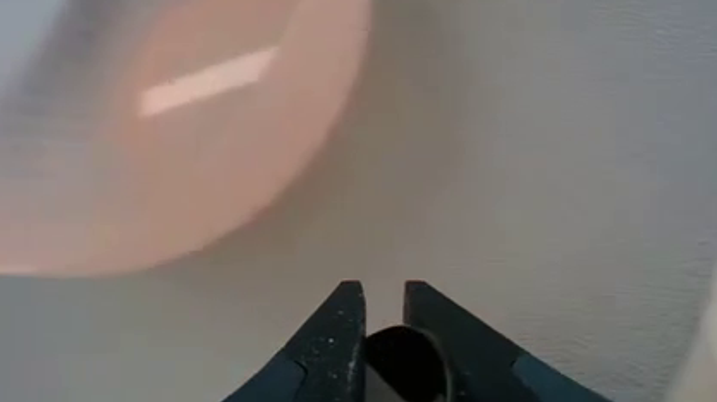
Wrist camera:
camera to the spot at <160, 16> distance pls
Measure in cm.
roughly 21 centimetres

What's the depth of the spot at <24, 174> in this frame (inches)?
roughly 7 inches

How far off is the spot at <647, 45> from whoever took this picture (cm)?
roughly 16 centimetres

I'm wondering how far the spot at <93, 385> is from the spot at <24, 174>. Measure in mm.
roughly 76 millimetres

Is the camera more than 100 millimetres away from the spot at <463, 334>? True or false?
false

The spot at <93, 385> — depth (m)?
roughly 0.19 metres

